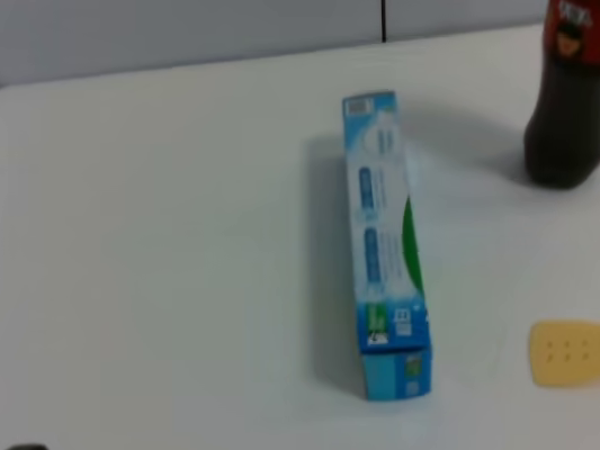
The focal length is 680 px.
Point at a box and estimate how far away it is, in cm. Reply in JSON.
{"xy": [384, 296], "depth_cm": 41.9}
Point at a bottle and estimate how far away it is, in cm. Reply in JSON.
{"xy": [574, 90], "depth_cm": 47.4}
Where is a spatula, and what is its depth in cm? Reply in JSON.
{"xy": [593, 353], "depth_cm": 45.1}
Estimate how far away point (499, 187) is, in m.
0.570
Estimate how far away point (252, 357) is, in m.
0.480
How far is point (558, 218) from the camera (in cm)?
54.1
